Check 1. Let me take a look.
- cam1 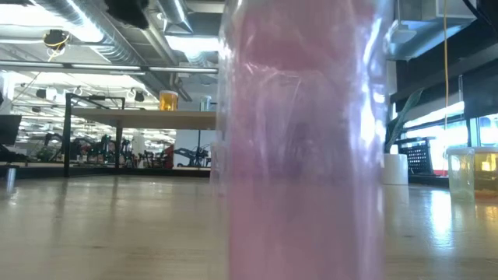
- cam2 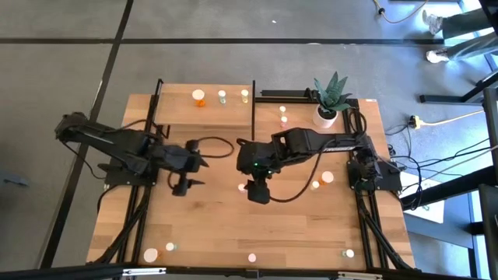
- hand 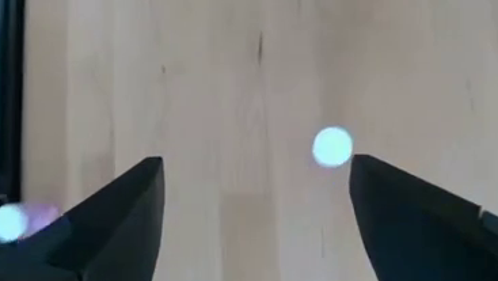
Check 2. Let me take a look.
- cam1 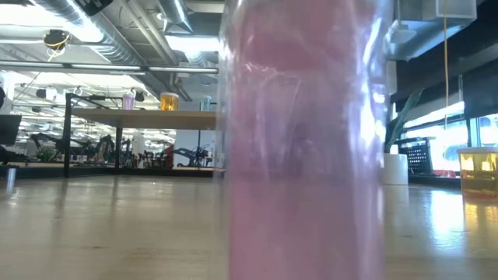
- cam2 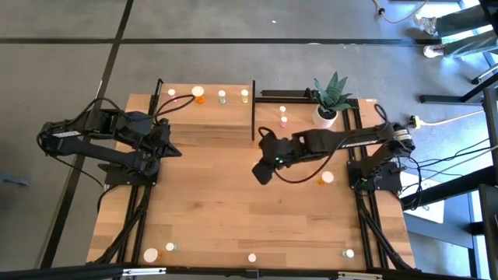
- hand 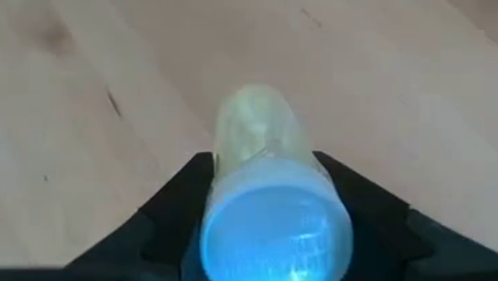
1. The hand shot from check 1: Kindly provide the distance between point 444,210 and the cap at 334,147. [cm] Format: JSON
{"result_cm": 23}
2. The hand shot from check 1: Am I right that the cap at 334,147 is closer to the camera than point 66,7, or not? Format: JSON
{"result": true}
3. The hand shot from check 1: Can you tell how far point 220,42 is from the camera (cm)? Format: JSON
{"result_cm": 39}
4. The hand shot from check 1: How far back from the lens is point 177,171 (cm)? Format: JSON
{"result_cm": 39}
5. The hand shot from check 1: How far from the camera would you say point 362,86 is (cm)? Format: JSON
{"result_cm": 37}
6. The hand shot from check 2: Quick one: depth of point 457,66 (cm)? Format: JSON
{"result_cm": 29}
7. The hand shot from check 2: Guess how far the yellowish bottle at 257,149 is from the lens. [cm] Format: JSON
{"result_cm": 9}
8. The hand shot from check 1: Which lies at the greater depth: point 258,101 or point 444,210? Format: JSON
{"result": "point 258,101"}
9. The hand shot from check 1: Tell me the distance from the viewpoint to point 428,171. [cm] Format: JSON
{"result_cm": 36}
